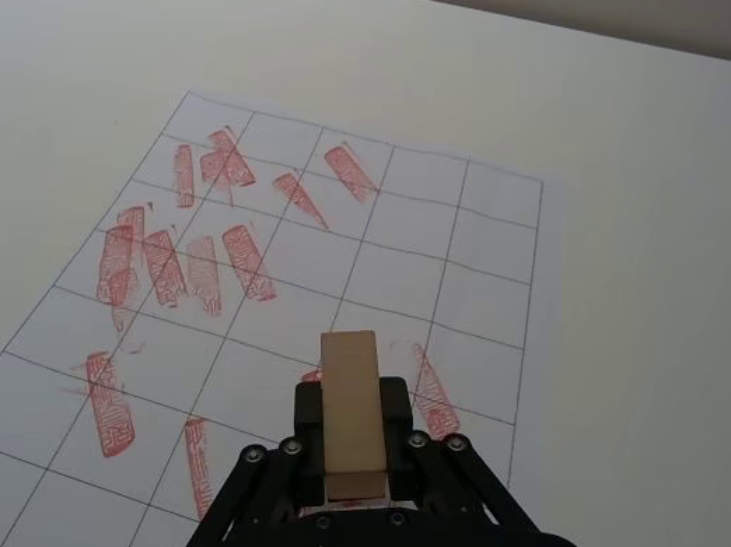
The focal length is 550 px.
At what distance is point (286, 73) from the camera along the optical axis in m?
0.317

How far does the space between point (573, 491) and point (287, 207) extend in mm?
168

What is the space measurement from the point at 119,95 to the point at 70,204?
0.262 feet

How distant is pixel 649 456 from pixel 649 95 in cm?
21.8

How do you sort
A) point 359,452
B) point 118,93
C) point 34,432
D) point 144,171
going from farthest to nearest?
1. point 118,93
2. point 144,171
3. point 34,432
4. point 359,452

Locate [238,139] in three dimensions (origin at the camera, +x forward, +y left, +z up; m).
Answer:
(0.286, 0.067, 0.071)

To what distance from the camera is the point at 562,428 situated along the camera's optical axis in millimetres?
219

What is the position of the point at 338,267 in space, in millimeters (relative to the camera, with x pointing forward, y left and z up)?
(248, 13, 3)

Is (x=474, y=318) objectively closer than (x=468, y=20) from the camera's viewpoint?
Yes

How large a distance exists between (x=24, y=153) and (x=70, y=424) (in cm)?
15.1

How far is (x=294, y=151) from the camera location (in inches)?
11.19

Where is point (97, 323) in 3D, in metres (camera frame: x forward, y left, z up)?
(0.222, 0.111, -0.021)

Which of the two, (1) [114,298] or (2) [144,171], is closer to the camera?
(1) [114,298]

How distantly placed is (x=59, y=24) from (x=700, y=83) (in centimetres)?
39.8

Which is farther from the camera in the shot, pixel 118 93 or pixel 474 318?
pixel 118 93

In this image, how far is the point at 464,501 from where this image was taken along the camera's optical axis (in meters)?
0.132

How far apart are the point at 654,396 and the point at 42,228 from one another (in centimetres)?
27.5

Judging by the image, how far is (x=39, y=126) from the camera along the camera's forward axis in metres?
0.279

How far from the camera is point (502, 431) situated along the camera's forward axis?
216 millimetres

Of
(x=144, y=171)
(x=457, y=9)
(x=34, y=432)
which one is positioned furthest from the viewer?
(x=457, y=9)

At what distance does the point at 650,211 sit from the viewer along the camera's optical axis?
0.284 meters

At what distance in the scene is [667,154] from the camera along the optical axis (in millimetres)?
307

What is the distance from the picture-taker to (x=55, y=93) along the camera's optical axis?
0.963 ft
